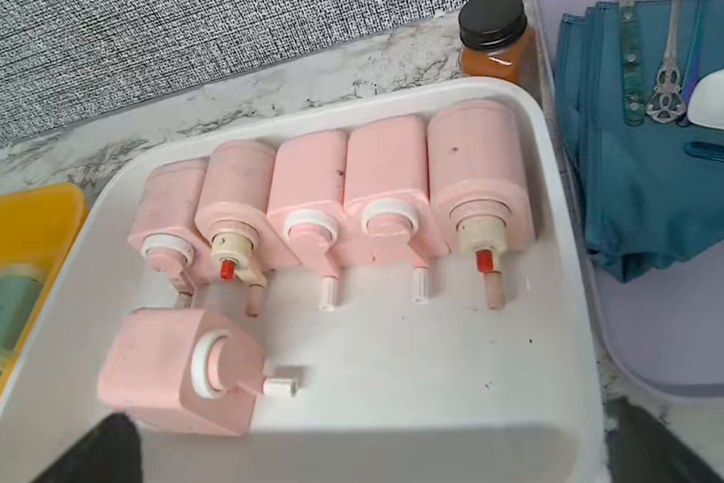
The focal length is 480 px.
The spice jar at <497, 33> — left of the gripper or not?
no
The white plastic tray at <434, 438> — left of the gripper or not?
no
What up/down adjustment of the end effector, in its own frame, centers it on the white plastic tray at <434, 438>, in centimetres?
The gripper should go 16.4 centimetres down.
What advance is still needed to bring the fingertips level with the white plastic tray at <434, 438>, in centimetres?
It's 12.1 centimetres.
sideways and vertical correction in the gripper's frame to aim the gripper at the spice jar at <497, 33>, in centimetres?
Go 7.8 centimetres right and 2.3 centimetres up.
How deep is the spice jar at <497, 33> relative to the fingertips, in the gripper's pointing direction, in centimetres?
Approx. 25.0 centimetres.
